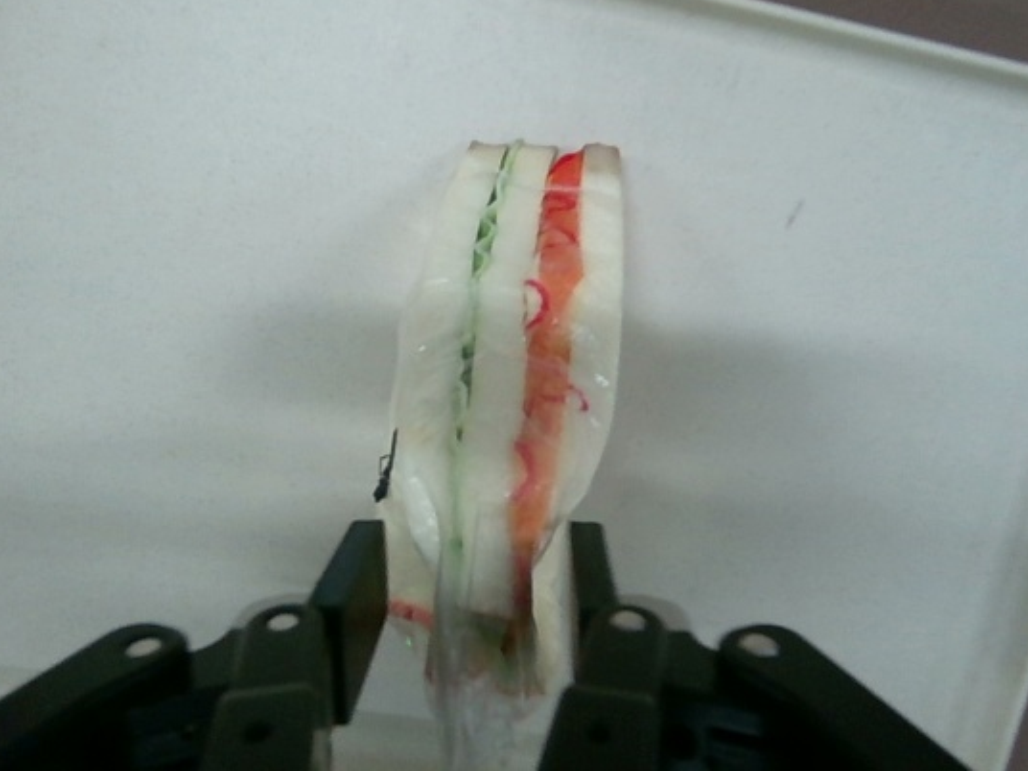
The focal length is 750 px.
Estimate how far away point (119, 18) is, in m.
0.212
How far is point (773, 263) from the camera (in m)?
0.234
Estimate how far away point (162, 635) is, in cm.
11.3
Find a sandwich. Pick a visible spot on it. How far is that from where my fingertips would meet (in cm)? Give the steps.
Where the fingertips would meet: at (479, 559), depth ≈ 16.3 cm
Sandwich: at (507, 407), depth ≈ 16.6 cm
Ahead = object depth - fingertip depth = 16.6 - 16.3 = 0.3 cm
Right of the fingertips ≈ 0.6 cm
Down from the fingertips ≈ -3.3 cm
Distance = √(ahead² + right² + down²) = √(0.3² + 0.6² + (-3.3)²) = 3.4 cm
